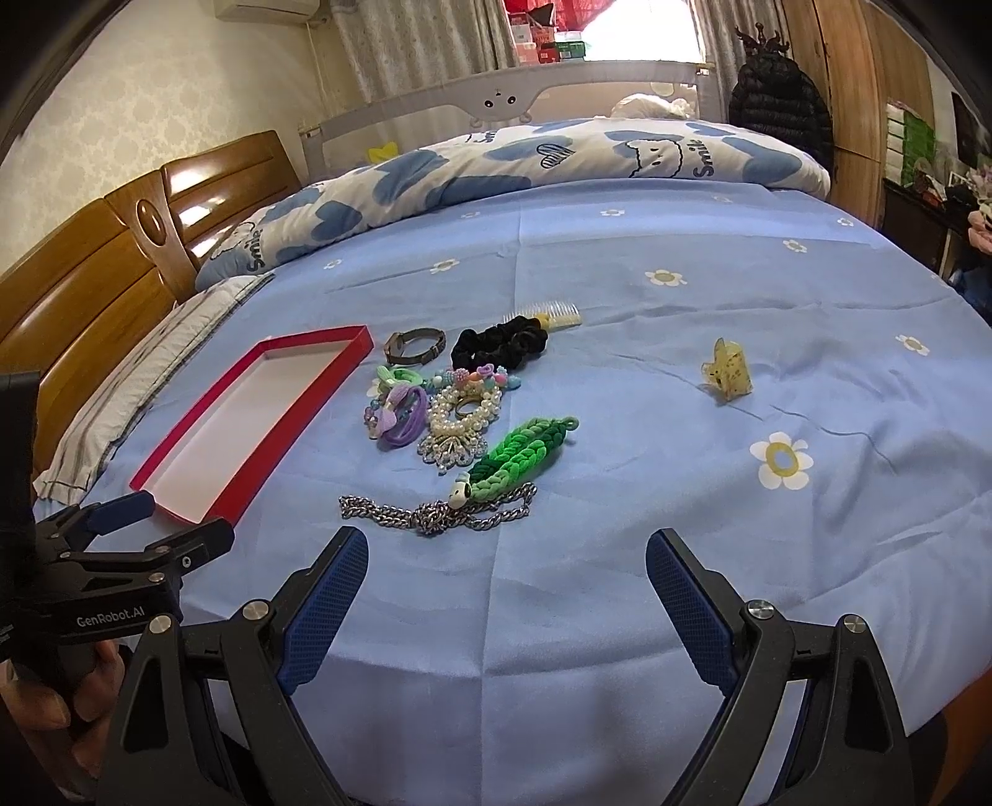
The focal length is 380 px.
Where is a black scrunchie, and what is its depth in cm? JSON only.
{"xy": [499, 341], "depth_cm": 34.5}
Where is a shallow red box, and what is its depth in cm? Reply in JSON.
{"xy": [353, 356], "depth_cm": 38.9}
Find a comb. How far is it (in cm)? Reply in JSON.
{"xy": [551, 313], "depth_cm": 38.3}
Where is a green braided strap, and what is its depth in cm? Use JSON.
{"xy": [521, 456], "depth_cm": 22.5}
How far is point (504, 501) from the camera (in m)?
0.220
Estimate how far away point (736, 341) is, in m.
0.296
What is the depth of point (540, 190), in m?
0.813
